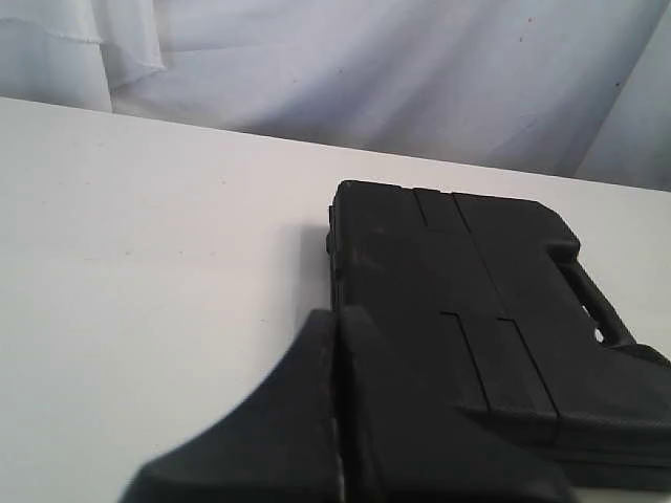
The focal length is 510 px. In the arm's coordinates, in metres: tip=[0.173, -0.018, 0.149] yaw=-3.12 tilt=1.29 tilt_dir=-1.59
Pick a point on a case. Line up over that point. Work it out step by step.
Case: at (493, 314)
Where the gripper would land: below the picture
Error right in the picture ≈ 0.124 m
Error up in the picture ≈ 0.163 m
Picture right, in the arm's axes = (cos(yaw), sin(yaw)) = (cos(-3.12), sin(-3.12)) = (-1.000, -0.022)
Picture up, in the arm's axes = (-sin(yaw), cos(yaw)) = (0.022, -1.000)
Move = error right × picture right + error up × picture up = 0.124 × (-1.000, -0.022) + 0.163 × (0.022, -1.000) = (-0.120, -0.166) m
New position = tip + move = (0.173, -0.018) + (-0.120, -0.166) = (0.053, -0.184) m
Distance to move = √((-0.120)² + (-0.166)²) = 0.205 m
Lined up before moving (within 0.02 m)? 0.205 ≥ 0.02, so no
